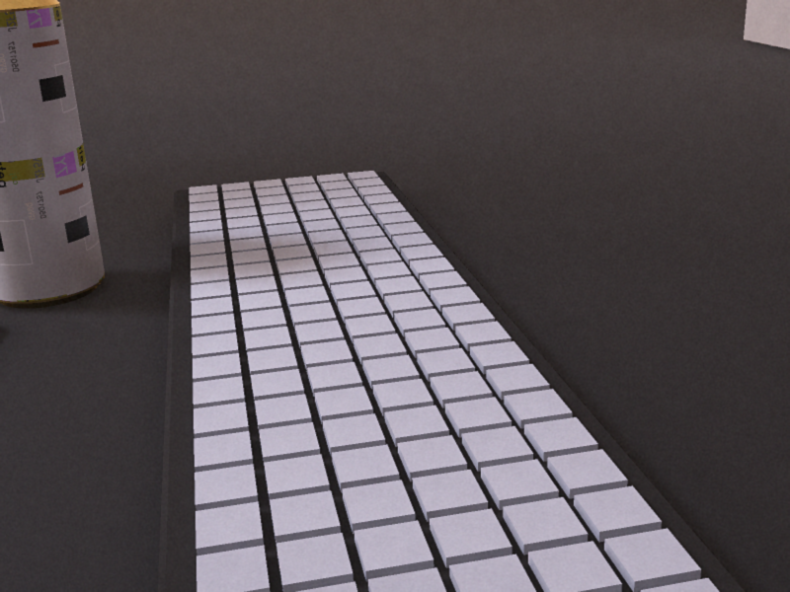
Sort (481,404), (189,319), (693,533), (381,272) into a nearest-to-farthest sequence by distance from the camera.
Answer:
(693,533)
(481,404)
(189,319)
(381,272)

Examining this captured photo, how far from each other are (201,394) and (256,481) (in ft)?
0.177

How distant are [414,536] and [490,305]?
0.513 feet

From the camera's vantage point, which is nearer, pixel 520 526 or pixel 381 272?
pixel 520 526

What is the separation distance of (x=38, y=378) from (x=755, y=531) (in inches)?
10.14

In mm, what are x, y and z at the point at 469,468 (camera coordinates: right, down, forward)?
(21, 48, 258)

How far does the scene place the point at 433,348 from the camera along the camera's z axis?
0.326 metres

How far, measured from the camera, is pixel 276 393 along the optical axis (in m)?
0.299

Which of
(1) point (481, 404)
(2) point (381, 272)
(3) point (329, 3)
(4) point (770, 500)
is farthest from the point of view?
(3) point (329, 3)

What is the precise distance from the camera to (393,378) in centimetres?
30.5

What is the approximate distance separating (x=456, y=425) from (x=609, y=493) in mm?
53

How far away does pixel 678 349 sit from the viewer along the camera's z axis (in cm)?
35.5

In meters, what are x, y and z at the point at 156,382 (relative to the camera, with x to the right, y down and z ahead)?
(-0.089, 0.032, 0.348)

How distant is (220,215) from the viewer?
19.82 inches

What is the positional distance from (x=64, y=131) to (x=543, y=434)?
25.9cm

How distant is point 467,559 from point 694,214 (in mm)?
349

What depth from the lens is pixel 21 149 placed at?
39.6 centimetres

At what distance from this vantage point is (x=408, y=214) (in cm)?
47.9

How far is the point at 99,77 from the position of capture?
114.9 cm

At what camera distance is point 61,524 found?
0.265 metres

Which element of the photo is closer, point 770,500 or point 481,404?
point 770,500

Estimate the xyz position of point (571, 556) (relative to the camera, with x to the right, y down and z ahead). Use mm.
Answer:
(41, 60, 215)

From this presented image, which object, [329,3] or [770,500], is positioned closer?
[770,500]
